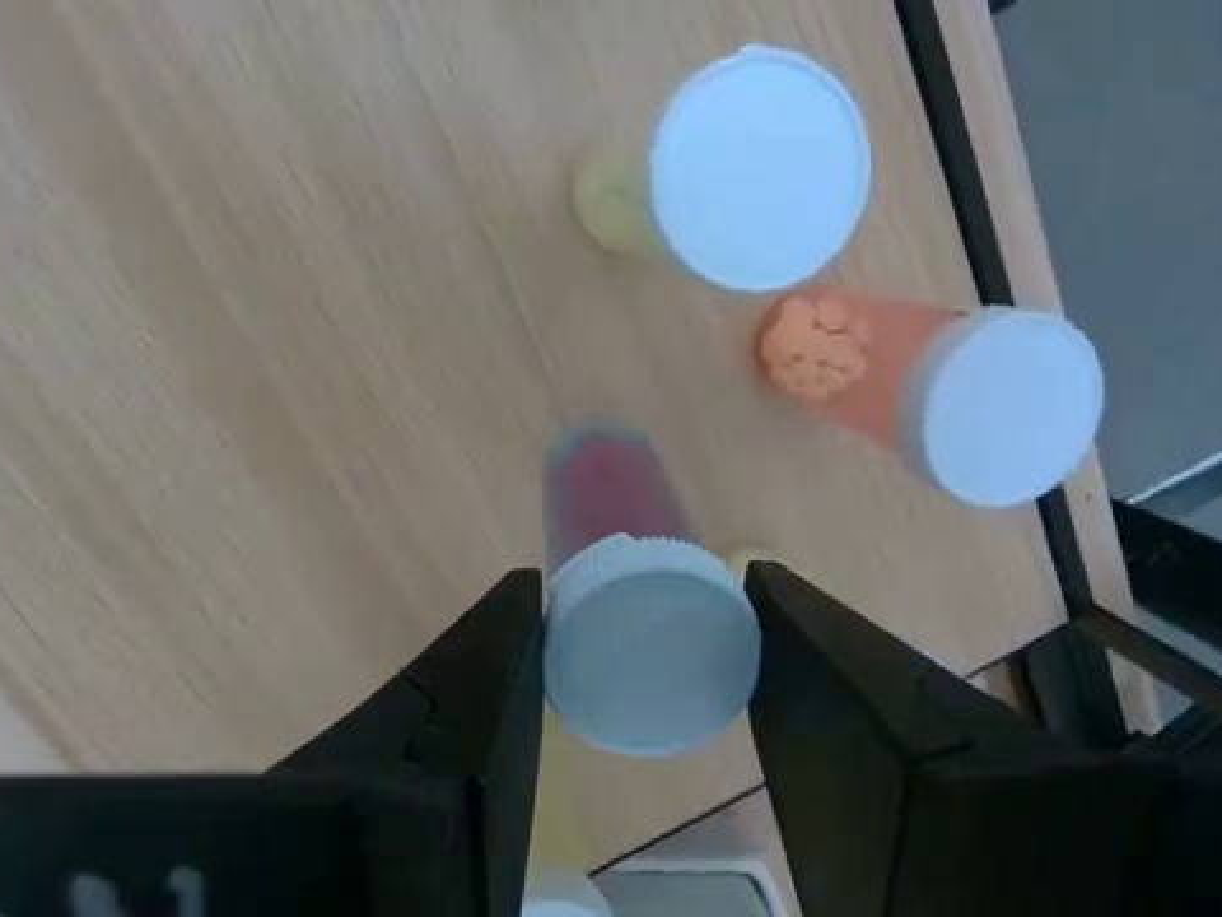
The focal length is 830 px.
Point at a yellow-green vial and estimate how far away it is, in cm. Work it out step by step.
Location: (747, 174)
Edge pixels: (671, 95), (804, 282)
Span in pixels = √((804 − 671)² + (282 − 95)²) = 229 px
Physical span ≈ 2.6 cm
Distance = focal length × physical span / span in pixels = 830 × 2.6 / 229 = 9.4 cm
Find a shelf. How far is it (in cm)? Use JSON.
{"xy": [189, 383], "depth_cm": 14.7}
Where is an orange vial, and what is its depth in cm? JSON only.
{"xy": [938, 390], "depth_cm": 10.5}
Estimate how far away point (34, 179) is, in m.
0.13
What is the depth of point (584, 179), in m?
0.14
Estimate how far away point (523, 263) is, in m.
0.15
